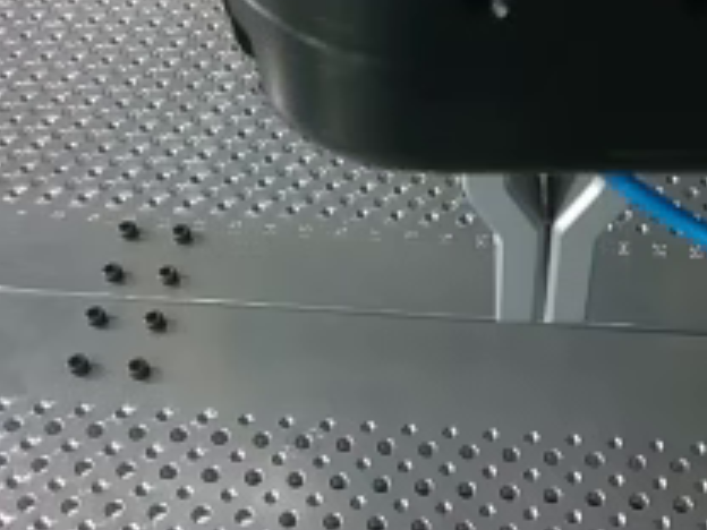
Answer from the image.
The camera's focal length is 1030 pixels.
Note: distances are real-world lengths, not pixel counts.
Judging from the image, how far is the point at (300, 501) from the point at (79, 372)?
I'd say 0.135 m.

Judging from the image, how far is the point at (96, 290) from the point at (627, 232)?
I'd say 0.292 m.

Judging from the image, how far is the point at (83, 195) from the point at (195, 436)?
I'd say 0.181 m.

